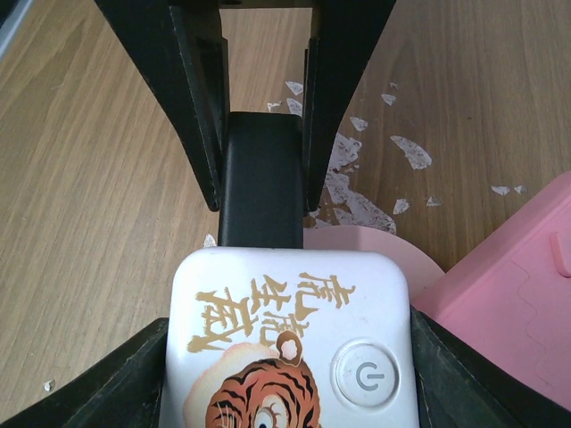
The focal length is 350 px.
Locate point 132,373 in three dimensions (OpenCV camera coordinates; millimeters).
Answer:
(-29, 30, 66)

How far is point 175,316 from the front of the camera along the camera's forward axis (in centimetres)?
7.7

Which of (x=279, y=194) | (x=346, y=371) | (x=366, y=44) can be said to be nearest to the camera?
(x=346, y=371)

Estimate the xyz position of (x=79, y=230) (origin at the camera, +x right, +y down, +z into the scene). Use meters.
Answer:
(-0.111, 0.008, 0.185)

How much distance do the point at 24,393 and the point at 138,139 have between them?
5.46 inches

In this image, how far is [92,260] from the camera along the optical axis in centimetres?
17.9

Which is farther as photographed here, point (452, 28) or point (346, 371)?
point (452, 28)

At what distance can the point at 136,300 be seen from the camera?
0.565 ft

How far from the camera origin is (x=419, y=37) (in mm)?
234

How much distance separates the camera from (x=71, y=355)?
16.3cm

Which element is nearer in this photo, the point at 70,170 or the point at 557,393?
the point at 557,393

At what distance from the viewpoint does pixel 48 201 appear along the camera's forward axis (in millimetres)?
192

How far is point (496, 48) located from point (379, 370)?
0.805 feet

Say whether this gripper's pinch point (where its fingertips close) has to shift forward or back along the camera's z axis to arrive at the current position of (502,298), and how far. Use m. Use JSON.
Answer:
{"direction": "forward", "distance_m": 0.018}

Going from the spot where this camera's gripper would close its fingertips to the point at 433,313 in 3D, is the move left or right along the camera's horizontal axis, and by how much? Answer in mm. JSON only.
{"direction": "right", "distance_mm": 47}

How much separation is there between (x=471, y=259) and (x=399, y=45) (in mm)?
169

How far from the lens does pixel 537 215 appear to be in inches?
5.00

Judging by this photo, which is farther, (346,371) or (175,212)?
(175,212)

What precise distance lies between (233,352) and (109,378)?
0.022 m

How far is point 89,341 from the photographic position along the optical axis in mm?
165

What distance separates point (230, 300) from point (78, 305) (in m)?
0.134

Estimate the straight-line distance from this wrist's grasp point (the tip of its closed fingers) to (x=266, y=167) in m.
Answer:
0.052

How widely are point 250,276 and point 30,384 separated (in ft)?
0.490

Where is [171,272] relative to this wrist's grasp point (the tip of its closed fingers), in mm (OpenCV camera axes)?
(-59, -4, 81)

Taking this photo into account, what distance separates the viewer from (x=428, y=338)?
0.074 meters

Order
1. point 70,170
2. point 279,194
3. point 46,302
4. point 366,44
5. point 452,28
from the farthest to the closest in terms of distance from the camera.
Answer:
point 452,28 → point 70,170 → point 46,302 → point 279,194 → point 366,44

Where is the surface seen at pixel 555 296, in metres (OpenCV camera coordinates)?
(0.091, 0.027, 0.117)
